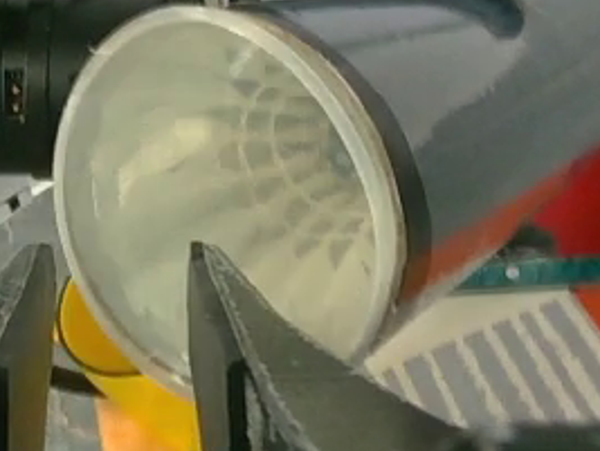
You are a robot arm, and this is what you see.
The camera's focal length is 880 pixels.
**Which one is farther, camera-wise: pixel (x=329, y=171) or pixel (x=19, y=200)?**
pixel (x=19, y=200)

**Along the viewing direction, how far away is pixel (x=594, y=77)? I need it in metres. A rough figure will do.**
0.24 m

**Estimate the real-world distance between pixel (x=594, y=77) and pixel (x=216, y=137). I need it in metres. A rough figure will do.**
0.12 m

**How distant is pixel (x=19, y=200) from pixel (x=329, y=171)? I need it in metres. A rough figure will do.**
0.49 m

